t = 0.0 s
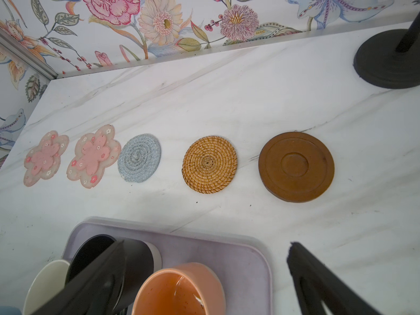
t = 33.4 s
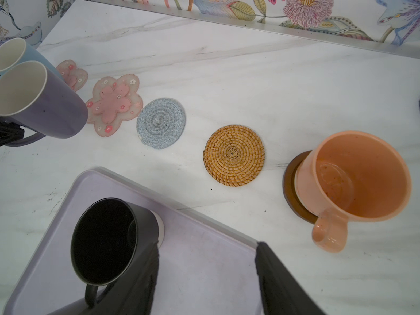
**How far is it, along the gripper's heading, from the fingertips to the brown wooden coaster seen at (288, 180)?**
17.7 cm

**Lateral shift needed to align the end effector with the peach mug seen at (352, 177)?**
right: 20.6 cm

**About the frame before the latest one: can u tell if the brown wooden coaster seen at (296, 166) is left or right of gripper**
right

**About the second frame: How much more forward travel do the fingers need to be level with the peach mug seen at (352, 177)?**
15.3 cm

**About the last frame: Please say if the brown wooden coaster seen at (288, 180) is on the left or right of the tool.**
right

